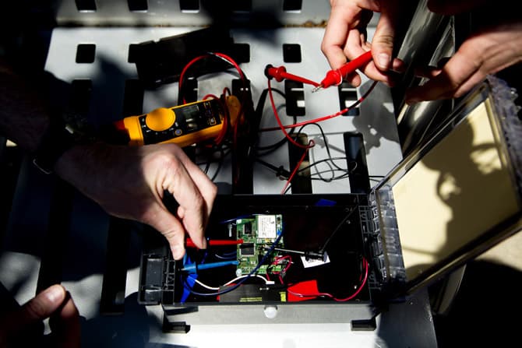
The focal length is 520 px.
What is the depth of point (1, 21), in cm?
85.0
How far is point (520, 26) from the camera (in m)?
0.72
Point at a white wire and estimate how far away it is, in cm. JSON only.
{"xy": [231, 282], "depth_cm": 75.0}
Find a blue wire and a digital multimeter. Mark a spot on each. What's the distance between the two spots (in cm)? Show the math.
Blue wire: pixel (243, 279), depth ~ 75.0 cm
Digital multimeter: pixel (178, 124), depth ~ 79.1 cm
Offset in the image plane ~ 25.1 cm
Depth offset = 79.1 - 75.0 = 4.1 cm
Distance = sqrt(offset in the image plane**2 + depth offset**2) = sqrt(25.1**2 + 4.1**2) = 25.4 cm
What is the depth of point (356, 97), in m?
0.90
